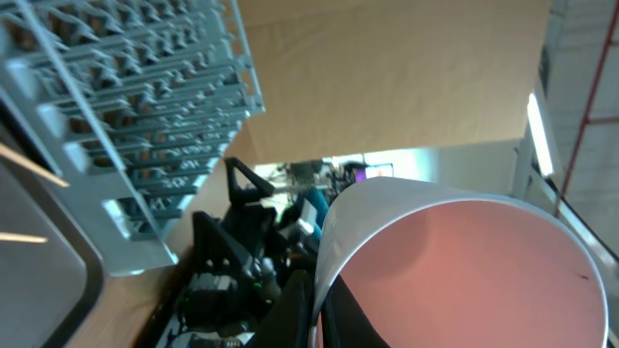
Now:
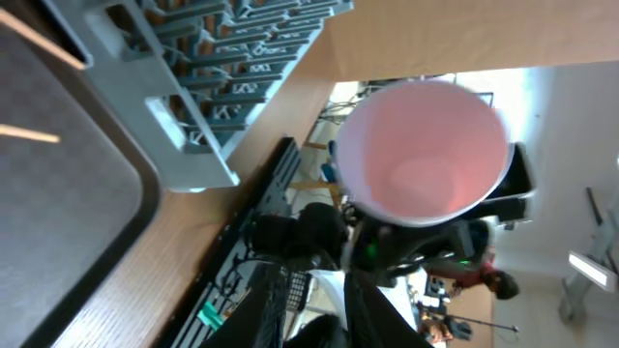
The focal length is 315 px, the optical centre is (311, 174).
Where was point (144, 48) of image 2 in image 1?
[107, 164]
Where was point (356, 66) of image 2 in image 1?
[271, 152]
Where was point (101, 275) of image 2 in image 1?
out of view
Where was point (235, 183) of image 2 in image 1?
[174, 261]
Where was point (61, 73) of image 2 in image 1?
[29, 185]
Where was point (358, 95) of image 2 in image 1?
[278, 169]
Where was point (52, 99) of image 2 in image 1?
[18, 205]
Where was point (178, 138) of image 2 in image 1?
[126, 229]
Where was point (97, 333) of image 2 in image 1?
out of view
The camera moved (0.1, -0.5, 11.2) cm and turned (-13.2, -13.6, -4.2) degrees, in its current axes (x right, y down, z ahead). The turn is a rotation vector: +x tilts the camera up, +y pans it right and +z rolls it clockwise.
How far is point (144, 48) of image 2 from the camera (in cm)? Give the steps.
Match in image 1: (107, 164)
Lens distortion: small
Without the rotation = (107, 164) rotated by (13.2, 13.6, 4.2) degrees = (199, 83)
Parallax in x = 199 − 144 = 55 px
Pixels from centre = 199 − 311 = -112 px
Depth = (focal length × move right − pixels from centre × move ahead) ÷ parallax = (315 × 0.1 − (-112) × 11.2) ÷ 55 = (31.5 − (-1254.4)) ÷ 55 = 1285.9 ÷ 55 = 23.4 cm
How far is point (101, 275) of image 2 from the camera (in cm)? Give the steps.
Match in image 1: out of view, so can't triangulate
Depth by eye ≈ 28.8 cm
